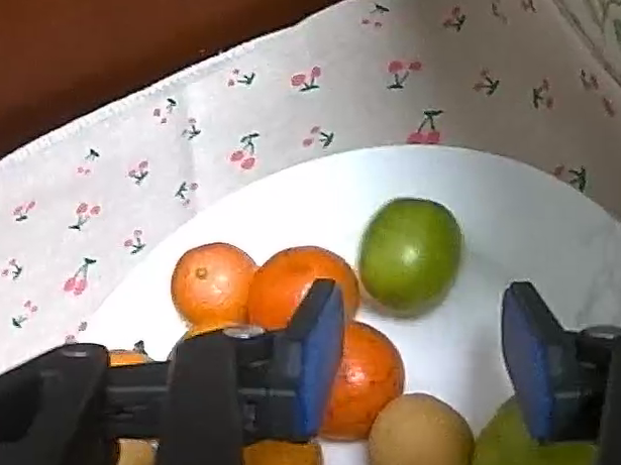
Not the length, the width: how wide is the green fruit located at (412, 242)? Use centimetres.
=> I'd put it at 2.9 cm.
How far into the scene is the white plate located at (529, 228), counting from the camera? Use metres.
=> Its depth is about 0.219 m.
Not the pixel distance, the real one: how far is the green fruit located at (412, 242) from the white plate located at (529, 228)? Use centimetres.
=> Close to 3.7 cm.
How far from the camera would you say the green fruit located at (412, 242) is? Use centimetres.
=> I'd estimate 20.5 cm.
